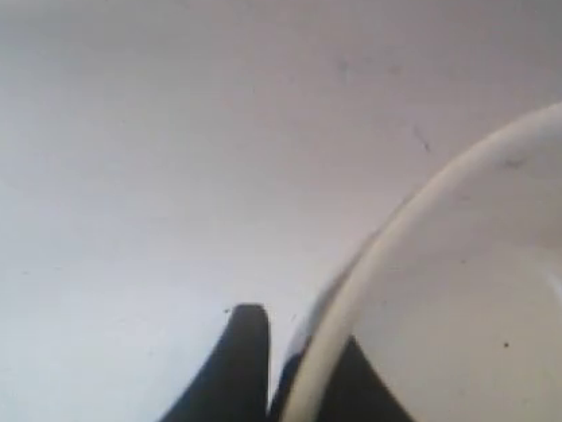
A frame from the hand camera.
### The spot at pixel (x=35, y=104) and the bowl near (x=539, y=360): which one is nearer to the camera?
bowl near (x=539, y=360)

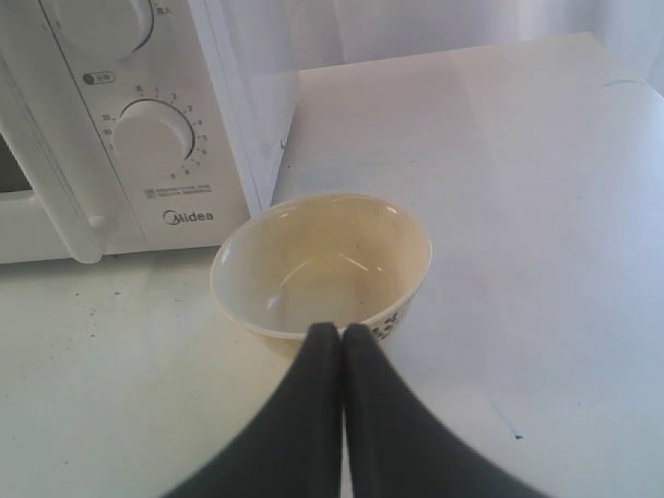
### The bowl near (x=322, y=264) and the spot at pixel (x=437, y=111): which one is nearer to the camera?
bowl near (x=322, y=264)

